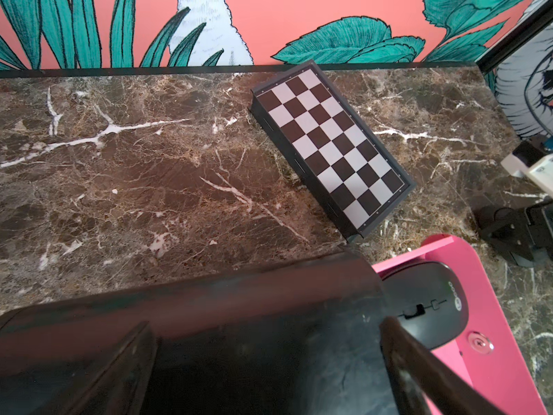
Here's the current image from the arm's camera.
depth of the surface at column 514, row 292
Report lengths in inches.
approximately 15.0 in

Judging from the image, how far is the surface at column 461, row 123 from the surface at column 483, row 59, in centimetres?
approximately 24.1 cm

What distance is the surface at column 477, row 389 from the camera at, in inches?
approximately 8.3 in

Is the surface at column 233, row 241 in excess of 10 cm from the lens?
yes

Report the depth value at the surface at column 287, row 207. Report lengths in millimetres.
approximately 331 mm

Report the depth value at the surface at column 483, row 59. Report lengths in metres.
approximately 0.571 m

